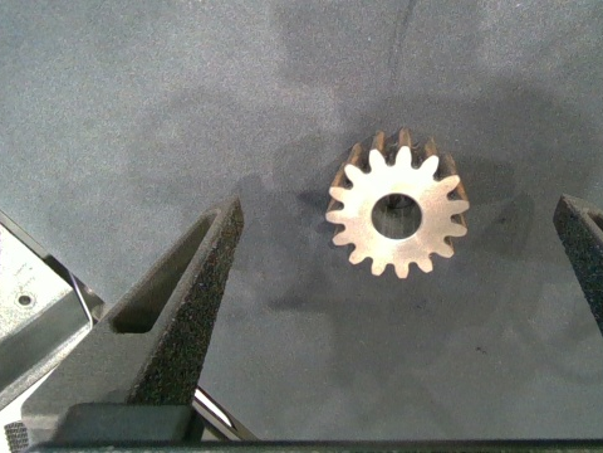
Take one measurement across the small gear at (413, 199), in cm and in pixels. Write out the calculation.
Physical span ≈ 4.0 cm
Edge pixels: (331, 222), (462, 186)
Apparent span = √((462 − 331)² + (222 − 186)²) = 136 px
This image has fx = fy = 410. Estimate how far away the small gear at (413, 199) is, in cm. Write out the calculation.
Depth = focal length × physical span ÷ apparent span = 410 × 4.0 ÷ 136 = 12.1 cm
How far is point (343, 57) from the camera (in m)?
0.127
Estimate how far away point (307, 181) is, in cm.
14.6
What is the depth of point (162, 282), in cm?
9.0
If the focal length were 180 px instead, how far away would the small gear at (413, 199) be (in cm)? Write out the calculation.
Depth = focal length × physical span ÷ apparent span = 180 × 4.0 ÷ 136 = 5.3 cm
